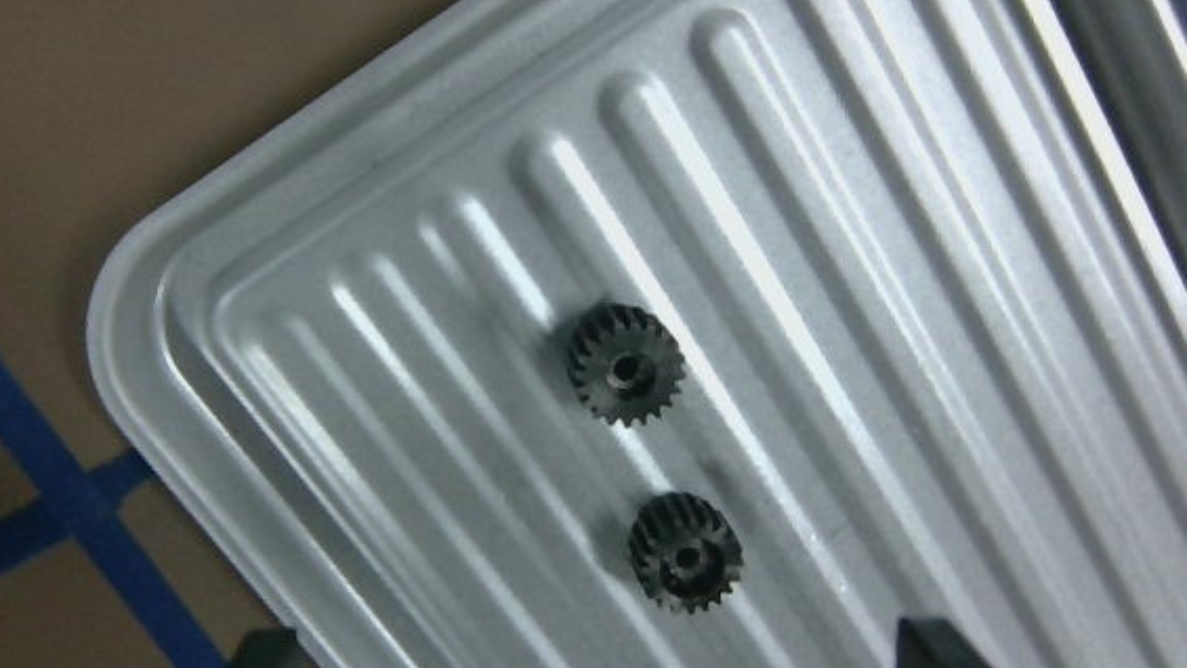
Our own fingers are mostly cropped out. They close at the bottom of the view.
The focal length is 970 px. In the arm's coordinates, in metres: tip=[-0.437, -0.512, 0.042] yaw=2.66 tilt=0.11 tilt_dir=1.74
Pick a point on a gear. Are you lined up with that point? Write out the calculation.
Gear: at (685, 549)
Spot straight below the gripper: (565, 542)
Gap right in the picture ≈ 0.024 m
Gap up in the picture ≈ 0.000 m
Picture right, in the arm's axes = (cos(yaw), sin(yaw)) = (cos(2.66), sin(2.66)) = (-0.886, 0.463)
Picture up, in the arm's axes = (-sin(yaw), cos(yaw)) = (-0.463, -0.886)
Move = gap right × picture right + gap up × picture up = 0.024 × (-0.886, 0.463) + 0.000 × (-0.463, -0.886) = (-0.021, 0.011) m
New position = tip + move = (-0.437, -0.512) + (-0.021, 0.011) = (-0.458, -0.501) m
Length of the move = √((-0.021)² + 0.011²) = 0.024 m
Lined up (within 0.02 m)? 0.024 ≥ 0.02, so no
